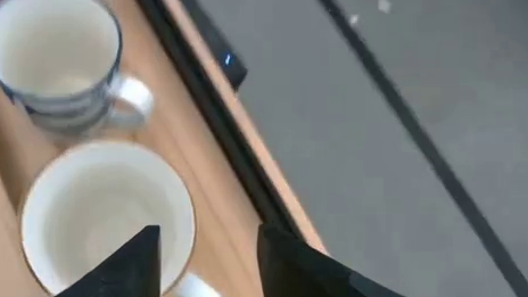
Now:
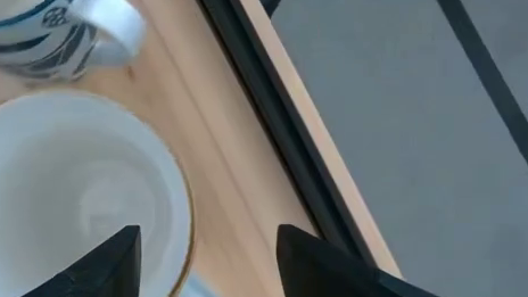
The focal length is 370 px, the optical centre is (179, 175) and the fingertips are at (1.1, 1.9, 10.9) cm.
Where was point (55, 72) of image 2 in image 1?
[85, 133]
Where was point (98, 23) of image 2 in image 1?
[126, 99]
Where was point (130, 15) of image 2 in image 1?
[147, 94]
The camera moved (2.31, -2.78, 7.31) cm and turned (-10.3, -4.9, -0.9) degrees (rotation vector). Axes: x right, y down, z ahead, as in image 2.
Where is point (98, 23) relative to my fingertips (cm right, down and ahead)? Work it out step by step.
In image 1: (126, 99)
Lens distortion: small
With the camera's turn undone = (126, 99) rotated by (10.3, 4.9, 0.9) degrees = (158, 27)
Parallax in x = 158 - 98 = 60 px
Pixels from centre = 158 - 179 = -21 px
Depth = (focal length * move right - pixels from centre * move ahead) / parallax = (370 * 2.31 - (-21) * 7.31) / 60 = (854.7 - (-153.51)) / 60 = 1008.21 / 60 = 16.8 cm
Right of the camera = (x - centre x) * depth / focal length = (98 - 179) * 16.8 / 370 = -3.7 cm
Down from the camera = (y - centre y) * depth / focal length = (23 - 175) * 16.8 / 370 = -6.9 cm
Offset = (right, down, depth) - fingertips = (-3.7, -6.9, 16.8) - (1.1, 1.9, 10.9) = (-4.8, -8.8, 5.9) cm
Between the fingers? no
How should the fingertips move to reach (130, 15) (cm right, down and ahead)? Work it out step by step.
In image 1: (147, 94)
Lens distortion: small
With the camera's turn undone = (147, 94) rotated by (10.3, 4.9, 0.9) degrees = (180, 21)
Parallax in x = 180 - 130 = 50 px
Pixels from centre = 180 - 179 = 1 px
Depth = (focal length * move right - pixels from centre * move ahead) / parallax = (370 * 2.31 - 1 * 7.31) / 50 = (854.7 - 7.31) / 50 = 847.39 / 50 = 16.9 cm
Right of the camera = (x - centre x) * depth / focal length = (130 - 179) * 16.9 / 370 = -2.2 cm
Down from the camera = (y - centre y) * depth / focal length = (15 - 175) * 16.9 / 370 = -7.3 cm
Offset = (right, down, depth) - fingertips = (-2.2, -7.3, 16.9) - (1.1, 1.9, 10.9) = (-3.3, -9.2, 6.0) cm
Between the fingers? no
